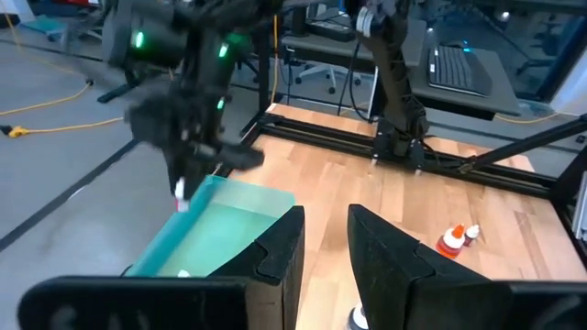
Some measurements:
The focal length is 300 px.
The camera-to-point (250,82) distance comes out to 295 centimeters.
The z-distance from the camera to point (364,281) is 9 centimeters.
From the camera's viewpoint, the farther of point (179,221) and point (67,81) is point (67,81).
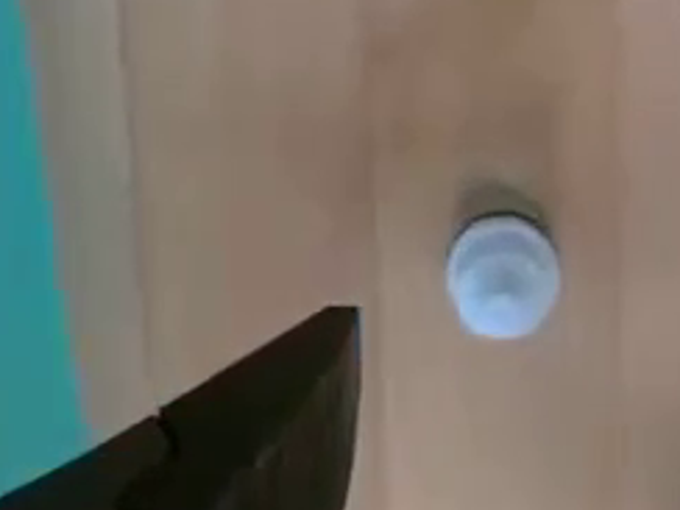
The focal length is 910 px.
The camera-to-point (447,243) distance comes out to 17 centimeters.
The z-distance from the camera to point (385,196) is 17 centimeters.
